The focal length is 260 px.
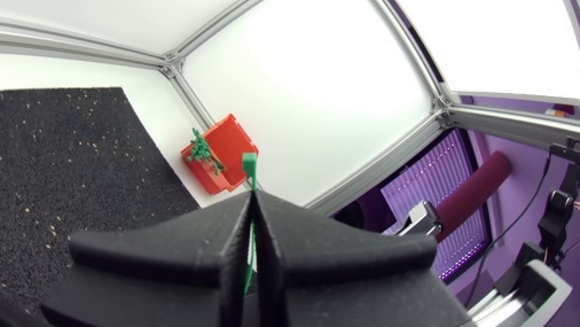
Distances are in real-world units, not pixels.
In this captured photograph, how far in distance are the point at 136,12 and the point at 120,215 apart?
445mm

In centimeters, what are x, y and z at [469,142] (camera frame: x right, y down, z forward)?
(223.7, -16.1, 266.1)

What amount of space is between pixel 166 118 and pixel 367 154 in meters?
0.673

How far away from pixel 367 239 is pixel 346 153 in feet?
2.879

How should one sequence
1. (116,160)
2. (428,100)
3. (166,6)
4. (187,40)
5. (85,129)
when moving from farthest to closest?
1. (428,100)
2. (187,40)
3. (166,6)
4. (116,160)
5. (85,129)

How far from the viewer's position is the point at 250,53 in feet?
2.639

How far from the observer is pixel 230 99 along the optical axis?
84.5 cm

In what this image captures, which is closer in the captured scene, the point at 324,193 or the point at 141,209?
the point at 141,209

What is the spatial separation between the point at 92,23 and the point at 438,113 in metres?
1.064

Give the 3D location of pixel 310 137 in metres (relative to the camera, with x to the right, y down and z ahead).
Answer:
(0.069, -0.089, 0.887)

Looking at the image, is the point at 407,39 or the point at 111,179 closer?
the point at 111,179

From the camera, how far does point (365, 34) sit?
0.794 meters

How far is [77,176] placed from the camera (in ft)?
0.831

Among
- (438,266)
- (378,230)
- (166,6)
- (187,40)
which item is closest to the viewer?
(166,6)

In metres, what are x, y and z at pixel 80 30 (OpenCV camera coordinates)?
(-0.406, -0.251, 0.336)

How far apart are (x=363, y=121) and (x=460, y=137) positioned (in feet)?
8.288

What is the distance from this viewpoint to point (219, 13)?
0.732m

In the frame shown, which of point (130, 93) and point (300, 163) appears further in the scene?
point (300, 163)

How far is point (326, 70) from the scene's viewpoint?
0.827m

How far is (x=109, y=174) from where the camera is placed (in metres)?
0.315

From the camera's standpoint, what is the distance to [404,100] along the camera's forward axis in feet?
2.820

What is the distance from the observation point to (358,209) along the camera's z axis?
3.965 ft

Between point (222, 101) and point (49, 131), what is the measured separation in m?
0.648
